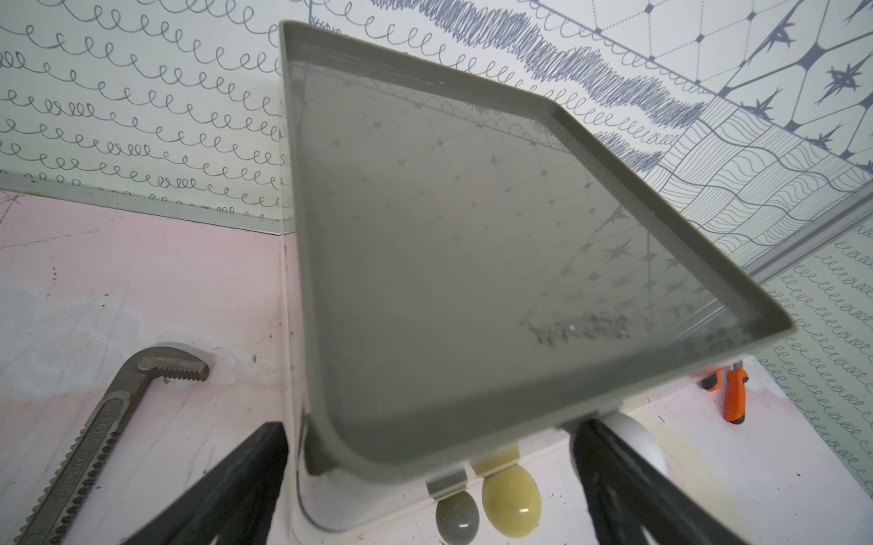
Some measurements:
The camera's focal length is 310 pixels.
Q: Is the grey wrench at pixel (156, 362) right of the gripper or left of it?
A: left
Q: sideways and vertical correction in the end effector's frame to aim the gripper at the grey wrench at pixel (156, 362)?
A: 7.7 inches to the left, 2.7 inches down
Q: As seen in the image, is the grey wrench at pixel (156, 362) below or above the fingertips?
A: above
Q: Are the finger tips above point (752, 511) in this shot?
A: yes
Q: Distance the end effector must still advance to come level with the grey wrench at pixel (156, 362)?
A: 4.1 inches
